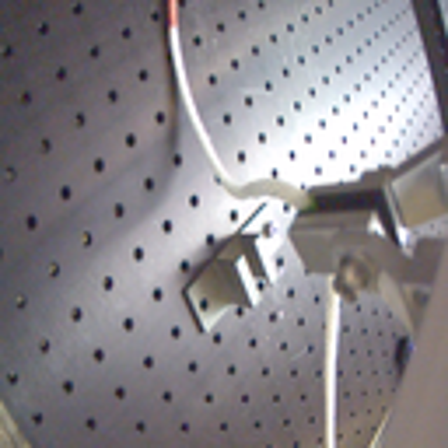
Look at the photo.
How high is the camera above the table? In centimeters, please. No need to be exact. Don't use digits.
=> twenty-three centimetres
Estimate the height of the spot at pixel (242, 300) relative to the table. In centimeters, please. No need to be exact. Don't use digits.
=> two centimetres
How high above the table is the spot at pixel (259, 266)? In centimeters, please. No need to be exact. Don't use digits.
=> two centimetres
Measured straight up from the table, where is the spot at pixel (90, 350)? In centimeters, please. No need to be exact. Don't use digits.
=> zero centimetres
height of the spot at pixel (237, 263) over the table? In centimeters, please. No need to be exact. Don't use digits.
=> three centimetres
